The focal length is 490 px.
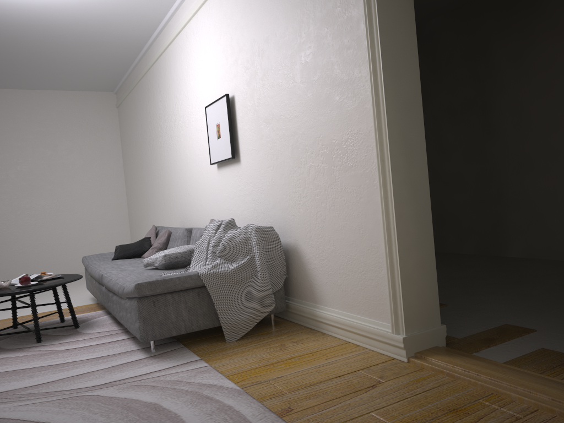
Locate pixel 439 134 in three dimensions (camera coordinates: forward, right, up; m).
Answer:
(6.75, 1.91, 1.08)

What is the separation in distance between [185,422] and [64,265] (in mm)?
7348

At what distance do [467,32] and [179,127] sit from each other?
380cm

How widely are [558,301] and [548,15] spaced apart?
3.29 m

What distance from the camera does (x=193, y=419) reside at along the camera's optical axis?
7.04ft

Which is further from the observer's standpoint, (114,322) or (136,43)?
(136,43)

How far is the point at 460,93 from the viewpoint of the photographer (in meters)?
6.38

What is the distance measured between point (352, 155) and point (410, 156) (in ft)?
1.23

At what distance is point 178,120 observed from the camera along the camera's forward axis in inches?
229

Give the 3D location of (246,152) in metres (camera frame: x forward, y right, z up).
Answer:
(4.22, -0.48, 0.51)

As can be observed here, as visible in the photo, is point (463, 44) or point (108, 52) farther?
point (108, 52)

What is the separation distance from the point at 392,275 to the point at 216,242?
1.46 metres

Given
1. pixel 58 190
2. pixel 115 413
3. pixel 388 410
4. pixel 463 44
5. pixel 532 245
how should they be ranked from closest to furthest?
pixel 388 410, pixel 115 413, pixel 532 245, pixel 463 44, pixel 58 190

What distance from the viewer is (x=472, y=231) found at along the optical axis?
21.1ft

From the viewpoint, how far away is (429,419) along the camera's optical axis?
1.96m

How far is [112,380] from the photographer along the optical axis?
2.75m

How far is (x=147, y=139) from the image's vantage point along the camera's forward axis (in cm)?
725

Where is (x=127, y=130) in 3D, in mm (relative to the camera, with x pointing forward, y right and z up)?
(8417, -3002, 1411)

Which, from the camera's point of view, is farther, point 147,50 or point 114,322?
point 147,50

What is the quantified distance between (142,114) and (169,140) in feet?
4.75

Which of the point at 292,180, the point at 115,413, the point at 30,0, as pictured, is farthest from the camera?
the point at 30,0

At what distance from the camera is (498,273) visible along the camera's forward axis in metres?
4.97

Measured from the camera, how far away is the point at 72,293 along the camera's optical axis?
246 inches
